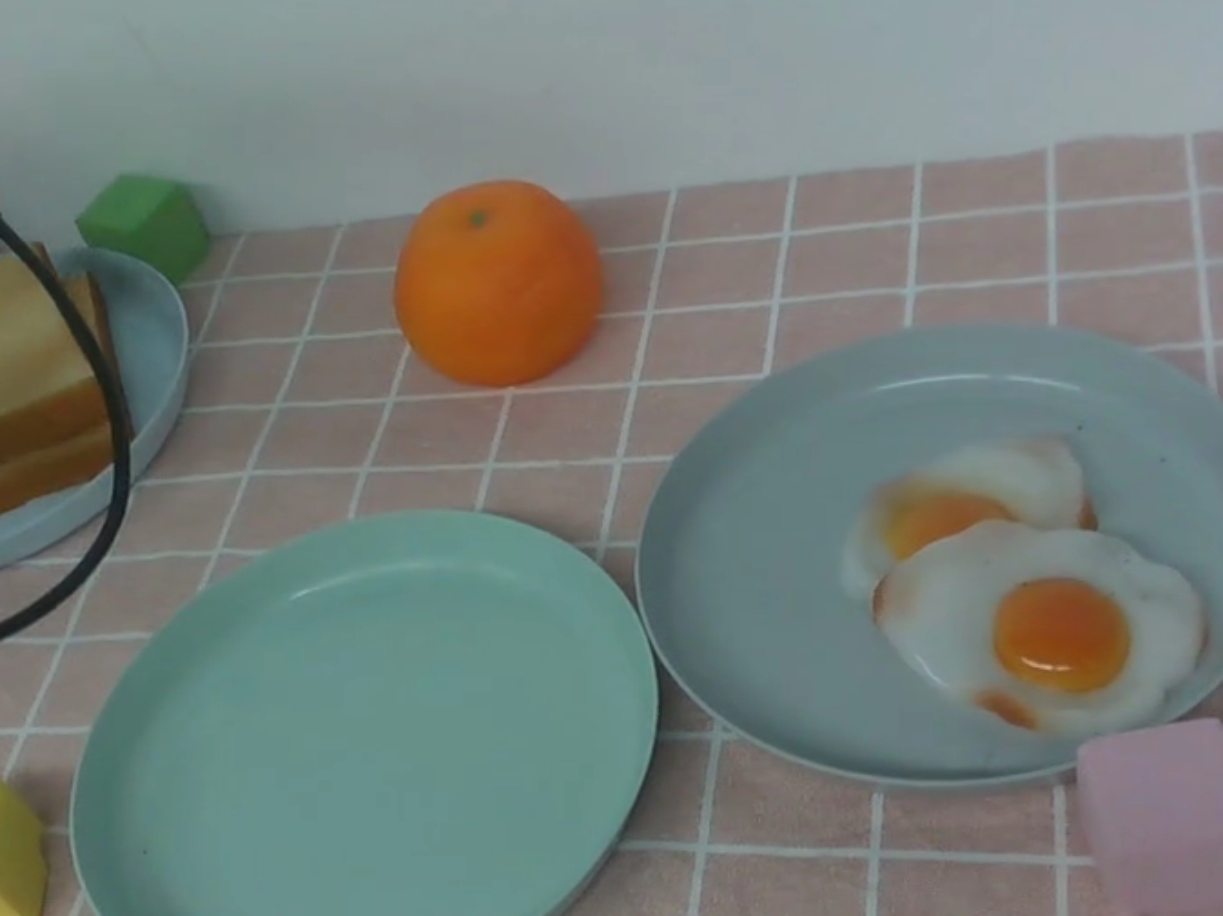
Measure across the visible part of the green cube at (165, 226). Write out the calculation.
Actual size ≈ 5.1 cm
Endpoints: (96, 196), (209, 246)
Size in the image = √((209 - 96)² + (246 - 196)²) = 124 px
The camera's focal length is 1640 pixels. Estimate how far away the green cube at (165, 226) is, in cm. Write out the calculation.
Distance from the camera = focal length · actual size / size in the image = 1640 · 5.1 / 124 = 67.5 cm
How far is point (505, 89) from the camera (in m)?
0.65
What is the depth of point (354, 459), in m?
0.61
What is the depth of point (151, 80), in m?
0.67
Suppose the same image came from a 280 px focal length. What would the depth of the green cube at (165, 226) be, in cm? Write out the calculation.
Distance from the camera = focal length · actual size / size in the image = 280 · 5.1 / 124 = 11.5 cm
